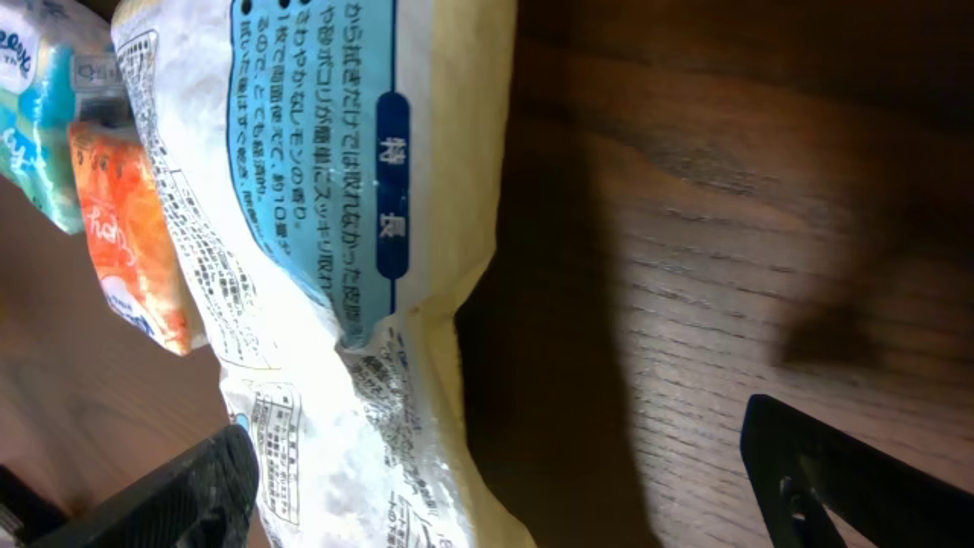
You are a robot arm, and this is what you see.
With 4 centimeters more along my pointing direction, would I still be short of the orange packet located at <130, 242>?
Yes
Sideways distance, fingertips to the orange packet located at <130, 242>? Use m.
Just about 0.114 meters to the left.
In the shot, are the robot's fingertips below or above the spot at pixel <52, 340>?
The robot's fingertips appear below the spot at pixel <52, 340> in the shot.
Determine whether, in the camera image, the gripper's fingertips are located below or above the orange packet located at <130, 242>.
The gripper's fingertips appear below the orange packet located at <130, 242> in the camera image.
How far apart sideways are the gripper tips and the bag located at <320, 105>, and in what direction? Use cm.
Probably 2.4 centimeters to the left.
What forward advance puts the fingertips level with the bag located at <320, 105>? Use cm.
That'd be 0.6 centimeters.
